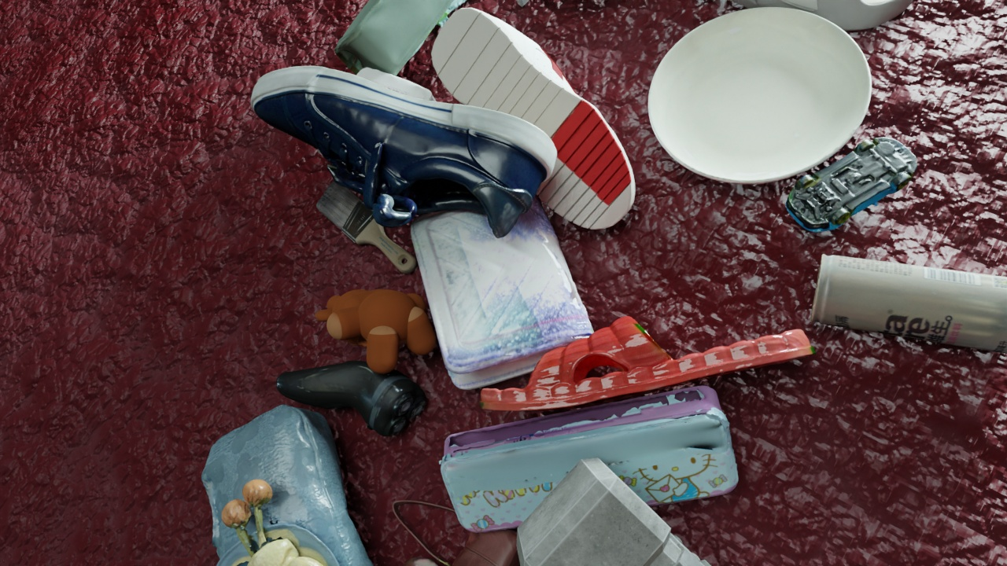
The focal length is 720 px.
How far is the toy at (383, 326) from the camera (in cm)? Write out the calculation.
Edge pixels: (316, 319), (429, 319)
Physical span across the line of sight ~ 10.1 cm
Span in pixels = 429 - 316 = 113 px
Distance = focal length * physical span / span in pixels = 720 * 10.1 / 113 = 64.4 cm
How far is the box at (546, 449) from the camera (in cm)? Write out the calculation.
Edge pixels: (446, 488), (730, 435)
Physical span across the line of sight ~ 21.6 cm
Span in pixels = sqrt((730 - 446)**2 + (488 - 435)**2) = 289 px
Distance = focal length * physical span / span in pixels = 720 * 21.6 / 289 = 53.8 cm
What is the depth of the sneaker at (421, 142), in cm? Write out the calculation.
Edge pixels: (251, 90), (541, 186)
Physical span across the line of sight ~ 26.2 cm
Span in pixels = sqrt((541 - 251)**2 + (186 - 90)**2) = 305 px
Distance = focal length * physical span / span in pixels = 720 * 26.2 / 305 = 61.8 cm
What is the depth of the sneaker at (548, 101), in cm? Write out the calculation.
Edge pixels: (451, 15), (624, 217)
Physical span across the line of sight ~ 24.8 cm
Span in pixels = sqrt((624 - 451)**2 + (217 - 15)**2) = 266 px
Distance = focal length * physical span / span in pixels = 720 * 24.8 / 266 = 67.1 cm
